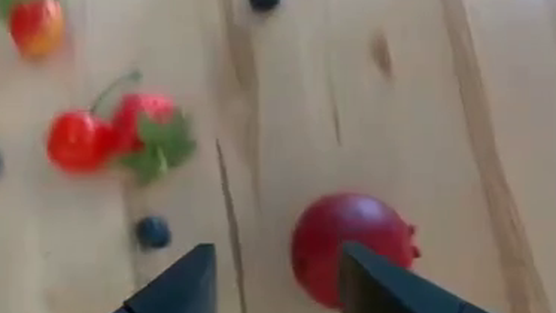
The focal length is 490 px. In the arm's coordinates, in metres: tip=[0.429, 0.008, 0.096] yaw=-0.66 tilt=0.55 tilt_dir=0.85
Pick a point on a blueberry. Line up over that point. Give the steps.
Blueberry: at (152, 233)
Spot straight below the gripper: (254, 278)
Error right in the image: about -0.042 m
Error up in the image: about 0.018 m
Image right, in the arm's axes = (cos(yaw), sin(yaw)) = (cos(-0.66), sin(-0.66)) = (0.790, -0.613)
Image up, in the arm's axes = (-sin(yaw), cos(yaw)) = (0.613, 0.790)
Move = error right * image right + error up * image up = -0.042 * (0.790, -0.613) + 0.018 * (0.613, 0.790) = (-0.022, 0.040) m
Goal = tip + move = (0.429, 0.008) + (-0.022, 0.040) = (0.407, 0.048) m
Length of the move = sqrt((-0.022)^2 + 0.040^2) = 0.046 m
Lined up before moving (within 0.02 m)? 0.046 >= 0.02, so no
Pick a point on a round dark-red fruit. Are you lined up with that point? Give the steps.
Round dark-red fruit: at (349, 216)
Spot straight below the gripper: (254, 278)
Error right in the image: about 0.034 m
Error up in the image: about 0.023 m
Image right, in the arm's axes = (cos(yaw), sin(yaw)) = (cos(-0.66), sin(-0.66)) = (0.790, -0.613)
Image up, in the arm's axes = (-sin(yaw), cos(yaw)) = (0.613, 0.790)
Move = error right * image right + error up * image up = 0.034 * (0.790, -0.613) + 0.023 * (0.613, 0.790) = (0.041, -0.003) m
Goal = tip + move = (0.429, 0.008) + (0.041, -0.003) = (0.470, 0.005) m
Length of the move = sqrt(0.041^2 + (-0.003)^2) = 0.041 m
Lined up (within 0.02 m)? 0.041 >= 0.02, so no
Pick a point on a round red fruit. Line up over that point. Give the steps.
Round red fruit: at (81, 146)
Spot straight below the gripper: (254, 278)
Error right in the image: about -0.070 m
Error up in the image: about 0.052 m
Image right, in the arm's axes = (cos(yaw), sin(yaw)) = (cos(-0.66), sin(-0.66)) = (0.790, -0.613)
Image up, in the arm's axes = (-sin(yaw), cos(yaw)) = (0.613, 0.790)
Move = error right * image right + error up * image up = -0.070 * (0.790, -0.613) + 0.052 * (0.613, 0.790) = (-0.023, 0.084) m
Goal = tip + move = (0.429, 0.008) + (-0.023, 0.084) = (0.406, 0.092) m
Length of the move = sqrt((-0.023)^2 + 0.084^2) = 0.087 m
Lined up before moving (within 0.02 m)? 0.087 >= 0.02, so no
